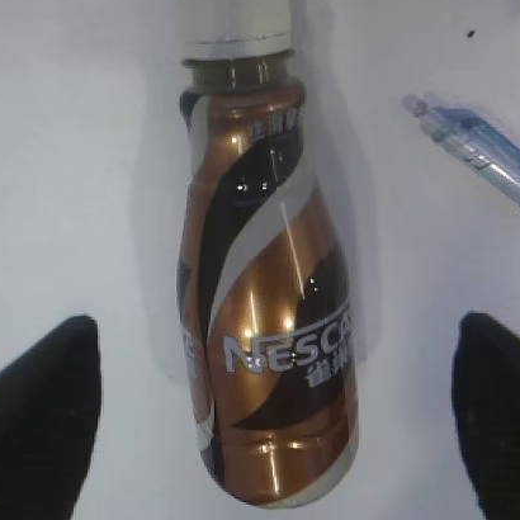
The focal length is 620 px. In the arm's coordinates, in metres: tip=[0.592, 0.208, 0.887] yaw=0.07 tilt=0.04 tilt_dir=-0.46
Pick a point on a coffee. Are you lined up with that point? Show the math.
Coffee: at (263, 316)
Going straight down, the gripper lands at: (268, 224)
Gap right in the image ≈ -0.002 m
Gap up in the image ≈ -0.026 m
Image right, in the arm's axes = (cos(yaw), sin(yaw)) = (cos(0.07), sin(0.07)) = (0.998, 0.070)
Image up, in the arm's axes = (-sin(yaw), cos(yaw)) = (-0.070, 0.998)
Move = gap right × image right + gap up × image up = -0.002 × (0.998, 0.070) + (-0.026) × (-0.070, 0.998) = (0.000, -0.026) m
New position = tip + move = (0.592, 0.208) + (0.000, -0.026) = (0.592, 0.182) m
Distance to move = √(0.000² + (-0.026)²) = 0.026 m
Lined up (within 0.02 m)? 0.026 ≥ 0.02, so no
